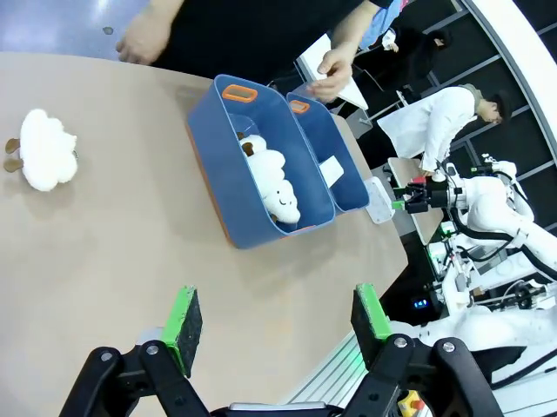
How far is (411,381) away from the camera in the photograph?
0.303 ft

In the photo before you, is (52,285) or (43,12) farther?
(43,12)

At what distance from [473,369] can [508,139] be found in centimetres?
425.7

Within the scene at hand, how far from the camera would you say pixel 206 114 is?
461 millimetres

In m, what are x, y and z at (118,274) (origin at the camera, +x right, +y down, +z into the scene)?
(-0.182, 0.071, 0.325)

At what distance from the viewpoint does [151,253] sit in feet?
1.216

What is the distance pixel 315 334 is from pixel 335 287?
133 mm

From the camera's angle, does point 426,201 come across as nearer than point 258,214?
No

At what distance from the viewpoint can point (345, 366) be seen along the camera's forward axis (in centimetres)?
56.7

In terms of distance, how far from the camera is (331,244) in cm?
69.3

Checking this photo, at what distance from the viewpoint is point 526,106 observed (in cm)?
288.4

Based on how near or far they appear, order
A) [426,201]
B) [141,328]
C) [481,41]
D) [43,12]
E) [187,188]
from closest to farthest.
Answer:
[141,328] < [187,188] < [426,201] < [43,12] < [481,41]

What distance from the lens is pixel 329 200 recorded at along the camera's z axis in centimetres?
57.2

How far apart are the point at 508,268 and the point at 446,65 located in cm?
266.8

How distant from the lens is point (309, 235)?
64.4 cm

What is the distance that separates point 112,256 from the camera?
32.9 centimetres

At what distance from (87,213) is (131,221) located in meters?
0.060

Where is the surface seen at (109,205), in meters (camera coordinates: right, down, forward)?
(-0.206, -0.010, 0.348)

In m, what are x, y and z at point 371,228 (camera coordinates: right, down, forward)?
(0.273, 0.046, 0.902)

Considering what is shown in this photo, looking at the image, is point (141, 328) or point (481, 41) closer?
point (141, 328)

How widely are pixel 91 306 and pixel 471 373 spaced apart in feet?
1.105

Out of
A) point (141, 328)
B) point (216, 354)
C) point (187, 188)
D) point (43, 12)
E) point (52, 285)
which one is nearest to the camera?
point (52, 285)
